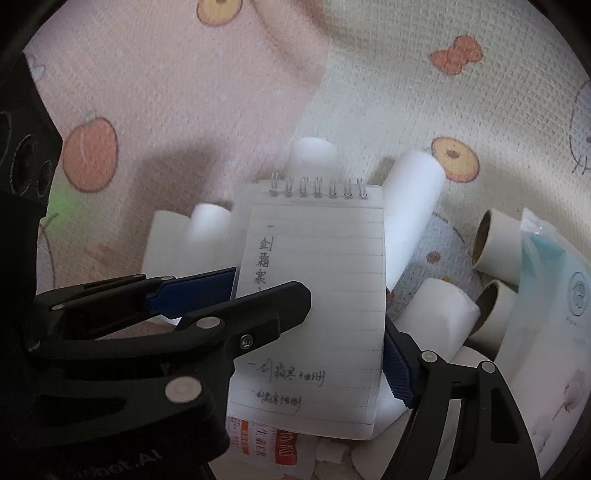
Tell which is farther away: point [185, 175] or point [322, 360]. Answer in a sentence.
Between point [185, 175] and point [322, 360], the object deeper in the scene is point [185, 175].
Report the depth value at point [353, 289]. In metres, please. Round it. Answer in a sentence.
The distance between the camera and point [353, 289] comes out to 0.11 metres.
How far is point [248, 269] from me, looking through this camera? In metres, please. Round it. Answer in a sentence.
From where the picture was taken, point [248, 269] is about 0.12 metres away.
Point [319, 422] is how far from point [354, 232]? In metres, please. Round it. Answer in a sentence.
The real-world distance between point [354, 232] and point [319, 422] is approximately 0.10 metres.
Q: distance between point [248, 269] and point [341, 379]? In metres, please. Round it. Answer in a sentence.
The estimated distance from point [341, 379] to point [248, 269] is 0.08 metres.
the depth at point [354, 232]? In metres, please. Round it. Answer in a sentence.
Point [354, 232] sits 0.12 metres from the camera.
